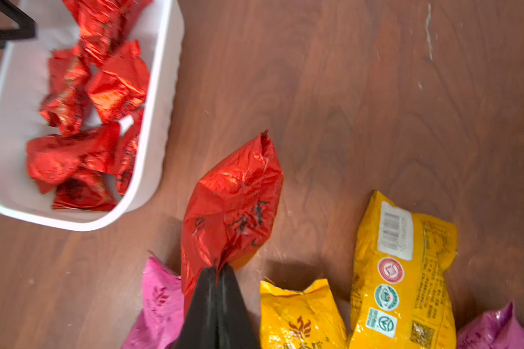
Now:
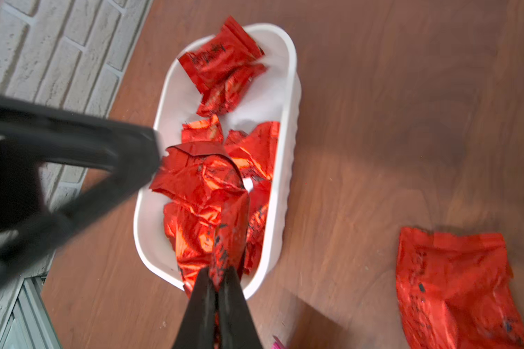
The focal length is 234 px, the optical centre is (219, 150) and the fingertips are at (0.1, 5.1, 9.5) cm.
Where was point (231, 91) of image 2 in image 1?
[109, 17]
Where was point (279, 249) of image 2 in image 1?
[158, 178]
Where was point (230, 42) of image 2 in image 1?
out of view
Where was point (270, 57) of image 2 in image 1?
out of view
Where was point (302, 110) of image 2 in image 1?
[184, 48]
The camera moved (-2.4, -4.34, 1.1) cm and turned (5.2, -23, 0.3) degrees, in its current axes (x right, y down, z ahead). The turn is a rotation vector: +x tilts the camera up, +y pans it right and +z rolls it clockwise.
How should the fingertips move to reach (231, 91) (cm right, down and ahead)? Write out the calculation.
Same point in image 1: (109, 17)
Lens distortion: small, but non-square pixels can throw off triangulation
Estimated depth ≈ 29.5 cm
Right of the camera ≈ 1.5 cm
Down from the camera ≈ -7.0 cm
Offset = (right, down, depth) - fingertips = (1.5, -7.0, 29.5) - (0.1, 5.1, 9.5) = (1.4, -12.1, 20.0) cm
Would closing now pinch that exact spot? no
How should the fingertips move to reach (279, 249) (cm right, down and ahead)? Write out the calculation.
Same point in image 1: (158, 178)
Lens distortion: small, but non-square pixels can throw off triangulation
Estimated depth ≈ 23.4 cm
Right of the camera ≈ 6.0 cm
Down from the camera ≈ 9.3 cm
Offset = (right, down, depth) - fingertips = (6.0, 9.3, 23.4) - (0.1, 5.1, 9.5) = (5.9, 4.2, 13.9) cm
Would closing now pinch that exact spot? no
